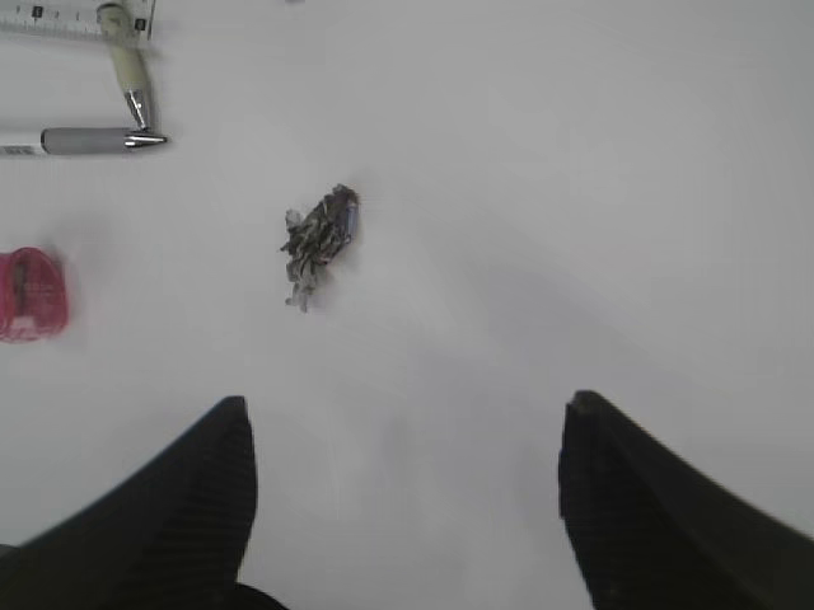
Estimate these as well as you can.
In the left-right direction, the grey paper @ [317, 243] is displaced from the claw by 3 cm left.
Along the gripper's pointing direction, the pink sharpener lies ahead of the fingertips by 15 cm.
Lining my fingers up with the pink sharpener takes a sideways move of 16 cm left.
